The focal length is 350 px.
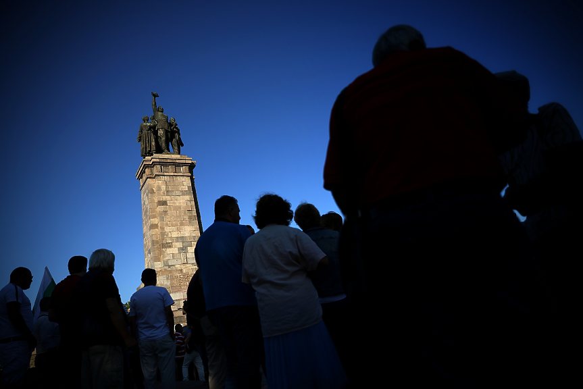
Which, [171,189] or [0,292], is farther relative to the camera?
[171,189]

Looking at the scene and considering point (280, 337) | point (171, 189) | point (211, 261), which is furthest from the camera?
point (171, 189)

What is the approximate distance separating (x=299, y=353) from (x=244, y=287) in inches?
33.7

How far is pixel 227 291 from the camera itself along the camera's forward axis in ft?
9.78

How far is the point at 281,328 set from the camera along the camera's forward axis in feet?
8.04

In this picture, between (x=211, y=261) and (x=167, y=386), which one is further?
(x=167, y=386)

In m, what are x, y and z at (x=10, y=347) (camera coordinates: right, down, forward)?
(-3.81, 2.07, 4.72)

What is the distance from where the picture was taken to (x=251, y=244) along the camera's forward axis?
279 centimetres

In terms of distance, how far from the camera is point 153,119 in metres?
13.1

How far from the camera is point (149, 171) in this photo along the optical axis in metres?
11.7

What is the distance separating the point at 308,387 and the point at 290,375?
0.14 m

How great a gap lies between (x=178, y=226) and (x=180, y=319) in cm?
287

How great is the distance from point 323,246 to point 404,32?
2.24 metres

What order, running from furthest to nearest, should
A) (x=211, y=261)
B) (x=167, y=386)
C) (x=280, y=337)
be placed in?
(x=167, y=386) → (x=211, y=261) → (x=280, y=337)

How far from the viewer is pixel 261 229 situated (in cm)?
288

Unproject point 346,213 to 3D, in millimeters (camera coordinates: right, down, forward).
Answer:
(229, 78, 1456)

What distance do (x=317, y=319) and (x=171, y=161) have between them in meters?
10.7

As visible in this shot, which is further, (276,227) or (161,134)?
(161,134)

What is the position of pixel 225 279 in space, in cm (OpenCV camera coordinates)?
(-58, 75, 305)

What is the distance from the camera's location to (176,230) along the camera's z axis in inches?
441

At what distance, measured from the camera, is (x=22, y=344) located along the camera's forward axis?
481 cm

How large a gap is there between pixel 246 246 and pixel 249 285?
47 cm

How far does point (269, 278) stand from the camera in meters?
2.56
